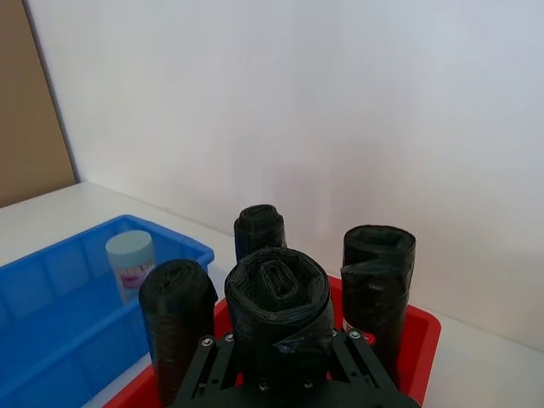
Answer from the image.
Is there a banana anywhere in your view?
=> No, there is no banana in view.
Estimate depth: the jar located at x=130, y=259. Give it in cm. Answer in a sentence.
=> The jar located at x=130, y=259 appears at a camera distance of 36.4 centimetres.
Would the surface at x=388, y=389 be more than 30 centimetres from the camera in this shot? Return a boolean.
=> False
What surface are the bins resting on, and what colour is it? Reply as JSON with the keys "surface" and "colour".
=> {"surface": "flat tabletop", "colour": "white"}
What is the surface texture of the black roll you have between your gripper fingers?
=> It looks wrinkled and slightly shiny, like thin plastic wound into a roll.
